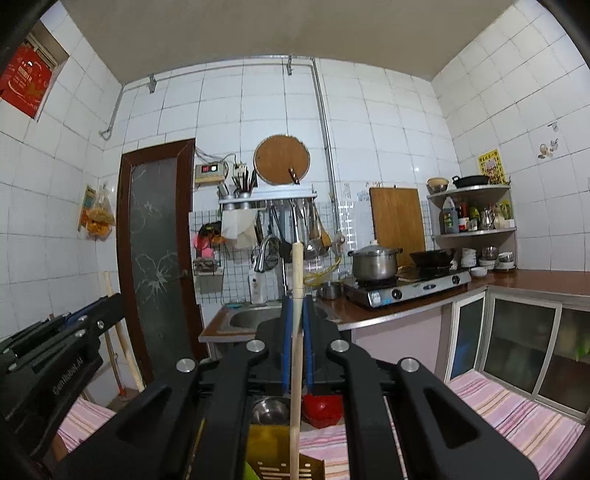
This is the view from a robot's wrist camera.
I want the depth gap: how far behind the surface at (441, 321) is the surface at (483, 184)? (in feet) Just the number.
0.7
Is the surface at (310, 345) nearer the camera than the surface at (319, 94), or is it the reverse?
surface at (310, 345)
Can you see whether the surface at (298, 156) or the surface at (439, 259) is farther from the camera?
surface at (298, 156)
